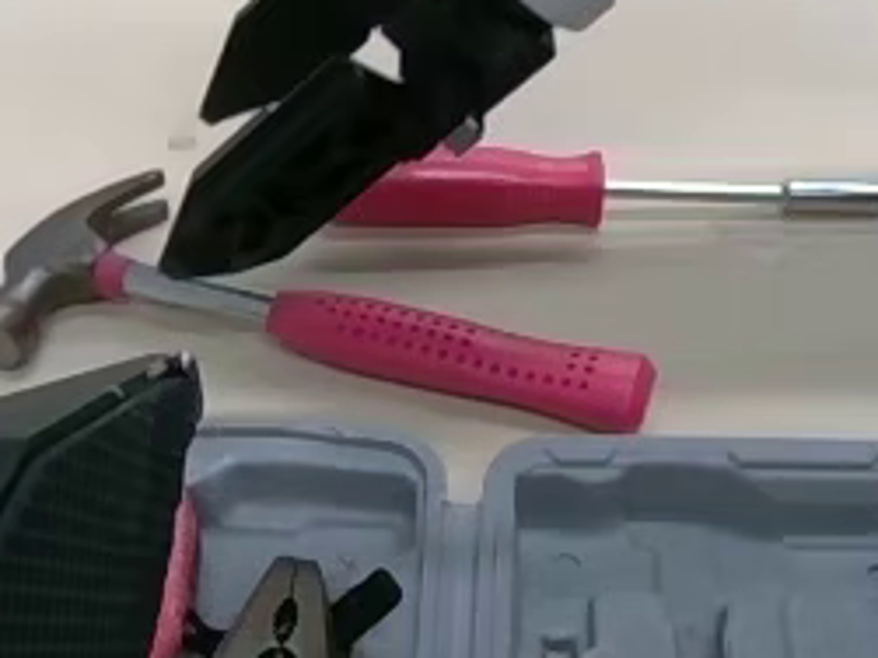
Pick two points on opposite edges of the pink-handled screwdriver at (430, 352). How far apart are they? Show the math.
Physical size ~ 14.8 cm
Edges: (95, 282), (649, 399)
Size in pixels = sqrt((649 - 95)**2 + (399 - 282)**2) = 566 px
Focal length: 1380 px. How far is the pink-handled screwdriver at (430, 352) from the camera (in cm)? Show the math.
Depth = focal length * physical size / size in pixels = 1380 * 14.8 / 566 = 36.1 cm
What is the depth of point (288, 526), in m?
0.303
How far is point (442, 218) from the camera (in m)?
0.391
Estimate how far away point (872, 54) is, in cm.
45.9
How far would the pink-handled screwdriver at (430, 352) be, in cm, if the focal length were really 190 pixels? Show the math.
Depth = focal length * physical size / size in pixels = 190 * 14.8 / 566 = 5.0 cm
